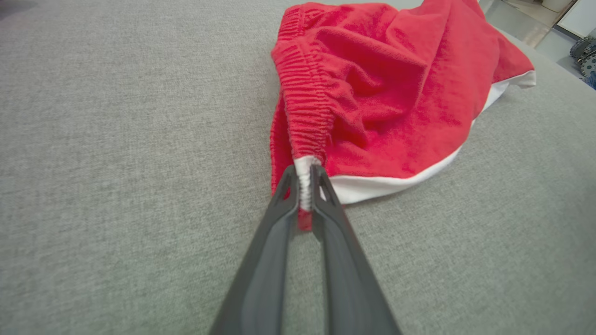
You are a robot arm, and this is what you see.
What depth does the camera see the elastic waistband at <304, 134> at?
3.9 in, roughly.
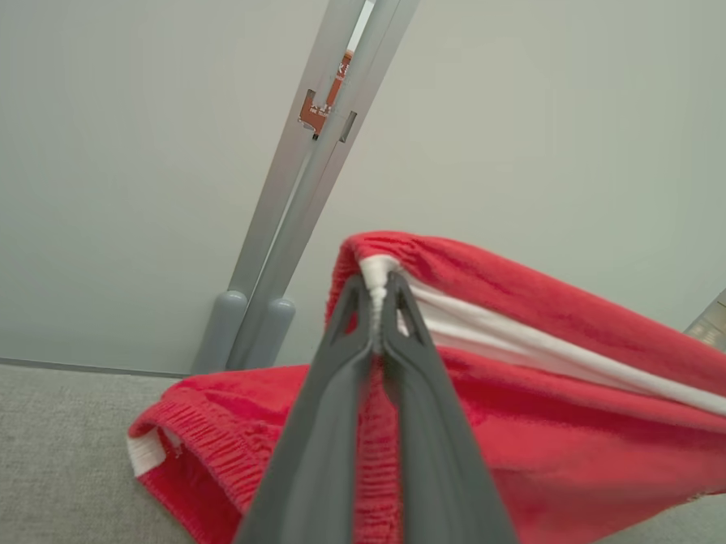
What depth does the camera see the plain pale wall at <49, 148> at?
14.6 in, roughly.
